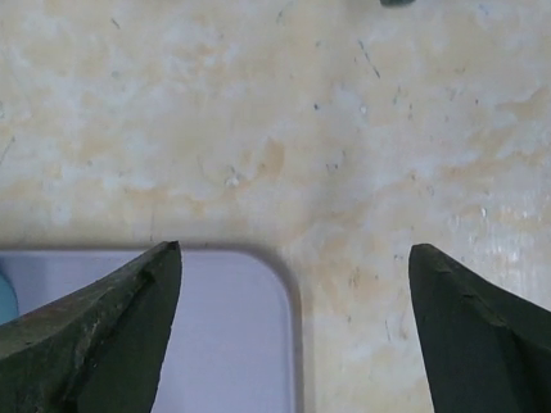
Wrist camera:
[INFO] nearest pick (pixel (x=522, y=393), pixel (x=510, y=50)): pixel (x=522, y=393)
[INFO] depth reading for pixel (x=446, y=167): 0.264 meters
[INFO] pixel (x=500, y=182) range from camera: 0.259 meters
[INFO] estimated depth of pixel (x=509, y=150): 0.257 meters
[INFO] viewer distance to pixel (x=162, y=226): 0.298 meters
[INFO] pixel (x=280, y=107) distance to camera: 0.281 meters
[INFO] pixel (x=522, y=393) / pixel (x=446, y=167) distance: 0.205 meters
